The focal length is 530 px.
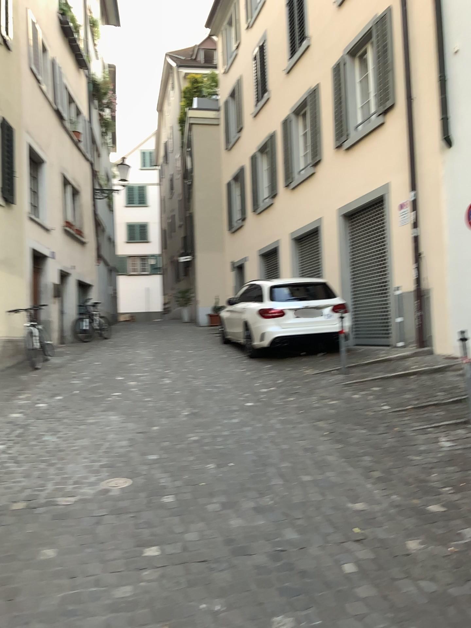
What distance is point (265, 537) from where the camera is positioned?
2.74 metres

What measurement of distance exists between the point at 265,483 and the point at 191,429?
4.54 feet

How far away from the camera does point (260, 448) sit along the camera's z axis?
4.18 metres

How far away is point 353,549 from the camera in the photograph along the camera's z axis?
2.61 meters

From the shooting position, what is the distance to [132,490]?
3357mm

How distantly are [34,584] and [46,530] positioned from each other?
0.51 metres

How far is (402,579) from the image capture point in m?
2.36

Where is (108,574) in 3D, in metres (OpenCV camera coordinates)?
(-0.60, 1.21, 2.43)

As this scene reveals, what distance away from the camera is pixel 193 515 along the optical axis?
301 centimetres

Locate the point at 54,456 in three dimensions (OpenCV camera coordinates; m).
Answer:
(-1.39, 1.10, 4.00)

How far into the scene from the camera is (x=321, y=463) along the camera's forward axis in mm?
3824

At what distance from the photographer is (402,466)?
12.3 feet

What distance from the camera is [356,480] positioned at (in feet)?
11.5

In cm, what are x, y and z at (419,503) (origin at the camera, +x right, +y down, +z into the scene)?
(109, 114, 314)
